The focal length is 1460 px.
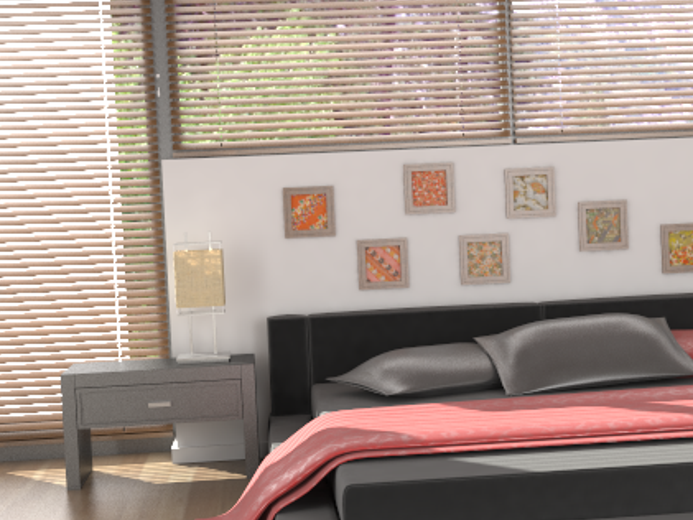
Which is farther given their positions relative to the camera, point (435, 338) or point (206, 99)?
point (206, 99)

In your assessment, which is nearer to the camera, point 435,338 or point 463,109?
point 435,338

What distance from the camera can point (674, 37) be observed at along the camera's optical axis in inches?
242

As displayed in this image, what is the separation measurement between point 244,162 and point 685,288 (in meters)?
1.86

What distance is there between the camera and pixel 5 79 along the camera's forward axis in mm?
6056

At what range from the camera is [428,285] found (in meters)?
5.85

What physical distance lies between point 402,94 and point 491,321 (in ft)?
3.53

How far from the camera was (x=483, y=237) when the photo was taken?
5.84 meters

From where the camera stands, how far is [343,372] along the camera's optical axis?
5.65 meters

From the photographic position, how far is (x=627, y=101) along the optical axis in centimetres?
616

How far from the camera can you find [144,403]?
536cm

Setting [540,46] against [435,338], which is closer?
[435,338]

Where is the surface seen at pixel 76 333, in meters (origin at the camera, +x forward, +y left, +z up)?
(6.03, 1.10, -0.30)

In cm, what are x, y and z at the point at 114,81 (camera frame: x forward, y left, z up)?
(602, 95, 73)

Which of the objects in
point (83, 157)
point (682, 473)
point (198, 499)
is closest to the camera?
point (682, 473)

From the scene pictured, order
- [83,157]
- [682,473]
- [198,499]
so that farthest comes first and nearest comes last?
[83,157] > [198,499] > [682,473]

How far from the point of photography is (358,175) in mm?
5814

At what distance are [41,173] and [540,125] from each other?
208cm

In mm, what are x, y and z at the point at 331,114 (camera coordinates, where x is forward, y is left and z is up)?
(6083, 60, 606)

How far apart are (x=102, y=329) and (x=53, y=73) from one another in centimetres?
107

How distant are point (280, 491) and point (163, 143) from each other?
99.3 inches

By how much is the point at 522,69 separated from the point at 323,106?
0.87 m

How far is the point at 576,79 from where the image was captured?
6143 millimetres
